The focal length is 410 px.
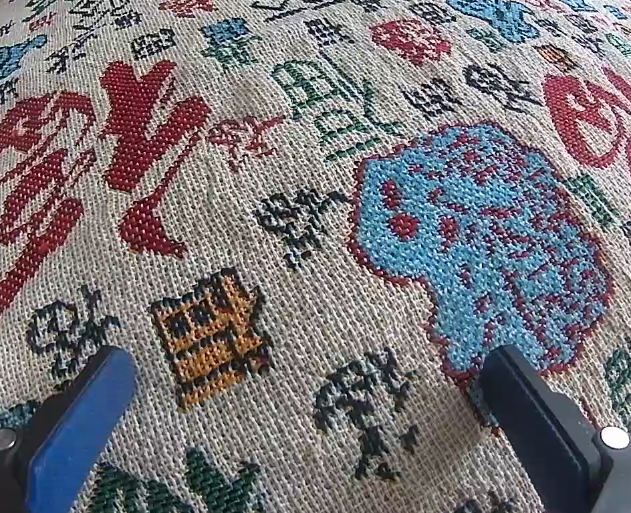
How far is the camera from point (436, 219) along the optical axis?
134 millimetres

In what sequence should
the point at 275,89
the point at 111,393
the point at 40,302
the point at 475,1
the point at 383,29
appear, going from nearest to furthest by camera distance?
1. the point at 111,393
2. the point at 40,302
3. the point at 275,89
4. the point at 383,29
5. the point at 475,1

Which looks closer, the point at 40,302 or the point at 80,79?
the point at 40,302

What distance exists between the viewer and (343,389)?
11.0 centimetres

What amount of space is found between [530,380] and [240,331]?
0.080 meters

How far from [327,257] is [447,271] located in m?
0.038

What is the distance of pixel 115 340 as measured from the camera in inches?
4.50

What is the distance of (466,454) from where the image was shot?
0.100 metres

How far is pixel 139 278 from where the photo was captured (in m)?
0.124

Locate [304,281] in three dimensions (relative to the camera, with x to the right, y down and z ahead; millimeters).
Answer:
(-3, 7, 124)

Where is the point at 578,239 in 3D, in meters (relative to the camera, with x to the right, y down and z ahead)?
(0.099, -0.005, 0.132)

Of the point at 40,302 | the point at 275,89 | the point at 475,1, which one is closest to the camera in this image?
the point at 40,302

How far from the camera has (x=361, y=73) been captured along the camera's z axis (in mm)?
169

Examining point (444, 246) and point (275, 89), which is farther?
point (275, 89)

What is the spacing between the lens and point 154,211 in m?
0.133

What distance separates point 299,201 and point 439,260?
5.0cm

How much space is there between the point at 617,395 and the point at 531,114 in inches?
4.86

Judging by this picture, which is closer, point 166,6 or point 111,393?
point 111,393

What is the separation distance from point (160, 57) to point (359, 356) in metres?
0.166

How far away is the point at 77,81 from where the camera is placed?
16.9 centimetres

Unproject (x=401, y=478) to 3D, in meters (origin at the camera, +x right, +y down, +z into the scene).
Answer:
(0.023, 0.060, 0.098)

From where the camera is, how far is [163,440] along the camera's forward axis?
0.332 ft

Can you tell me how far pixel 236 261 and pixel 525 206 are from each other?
4.13 inches
